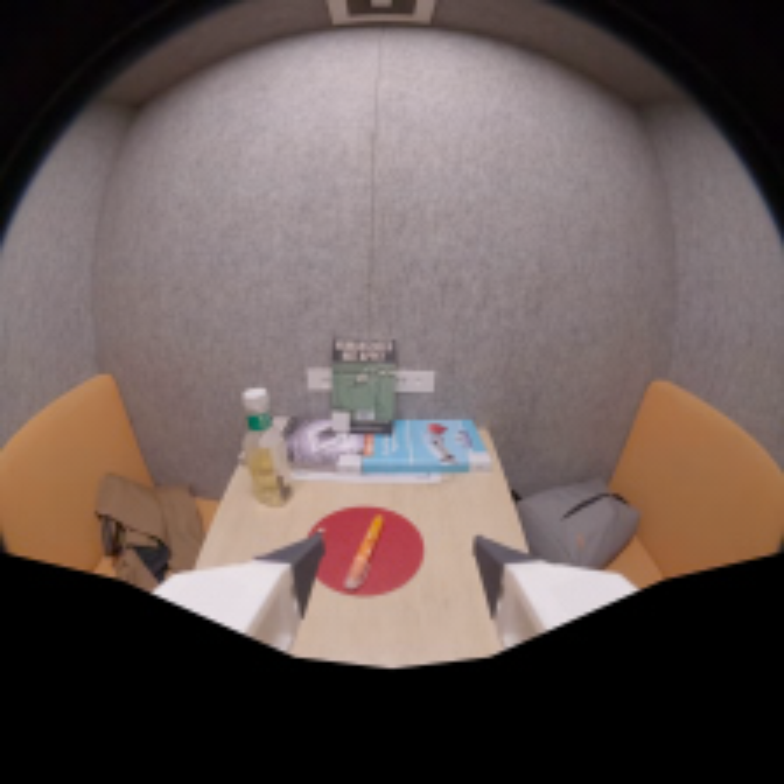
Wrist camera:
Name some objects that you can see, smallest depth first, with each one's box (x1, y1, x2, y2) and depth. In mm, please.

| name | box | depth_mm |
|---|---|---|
| orange marker | [343, 514, 385, 592] | 354 |
| red round mat | [312, 508, 424, 595] | 388 |
| clear plastic bottle | [242, 388, 290, 508] | 436 |
| gray bag | [518, 480, 640, 570] | 562 |
| blue book | [284, 420, 490, 476] | 633 |
| green book | [332, 340, 396, 434] | 657 |
| white wall socket | [308, 368, 434, 392] | 700 |

